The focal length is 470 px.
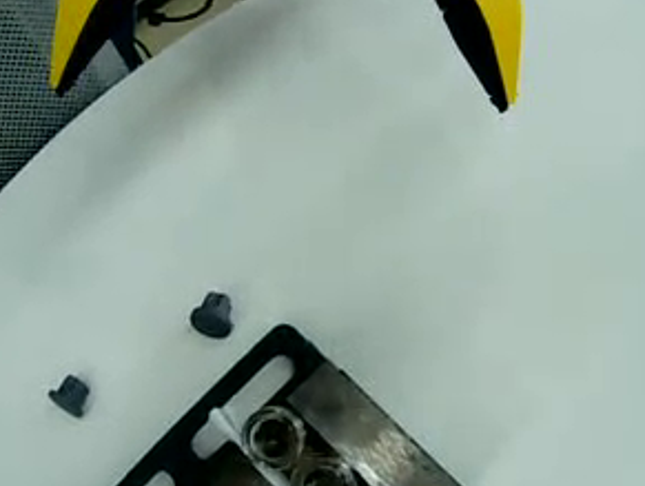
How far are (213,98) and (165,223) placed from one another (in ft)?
0.256

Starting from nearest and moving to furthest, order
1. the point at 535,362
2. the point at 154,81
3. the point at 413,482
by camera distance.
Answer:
the point at 413,482 → the point at 535,362 → the point at 154,81

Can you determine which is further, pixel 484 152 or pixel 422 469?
pixel 484 152

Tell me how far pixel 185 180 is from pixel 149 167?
0.024 metres

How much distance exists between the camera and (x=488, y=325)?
0.199 meters

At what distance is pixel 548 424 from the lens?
181 mm

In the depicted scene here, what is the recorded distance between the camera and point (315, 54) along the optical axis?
0.263m

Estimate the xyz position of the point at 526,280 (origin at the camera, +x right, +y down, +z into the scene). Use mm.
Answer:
(96, 16, 208)

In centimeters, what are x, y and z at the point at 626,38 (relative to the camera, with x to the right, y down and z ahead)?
(22.3, -16.8, 28.2)

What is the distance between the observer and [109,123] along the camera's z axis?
249mm

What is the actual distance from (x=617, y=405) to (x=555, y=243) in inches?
3.40

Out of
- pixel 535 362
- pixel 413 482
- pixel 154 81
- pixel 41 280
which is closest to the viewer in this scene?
pixel 413 482

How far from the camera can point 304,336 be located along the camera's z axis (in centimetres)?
19.9

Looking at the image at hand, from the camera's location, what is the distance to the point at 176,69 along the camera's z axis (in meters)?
0.262

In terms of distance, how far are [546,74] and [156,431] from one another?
0.294 metres

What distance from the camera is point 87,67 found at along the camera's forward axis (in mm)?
256

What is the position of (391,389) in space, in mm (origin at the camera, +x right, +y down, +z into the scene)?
(29, 61, 189)

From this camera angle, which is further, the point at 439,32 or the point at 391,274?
the point at 439,32

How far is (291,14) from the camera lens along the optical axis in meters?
0.278

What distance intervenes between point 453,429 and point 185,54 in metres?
0.256

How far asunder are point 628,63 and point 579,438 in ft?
0.862

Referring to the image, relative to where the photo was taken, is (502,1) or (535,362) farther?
(535,362)

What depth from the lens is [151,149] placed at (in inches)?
9.43
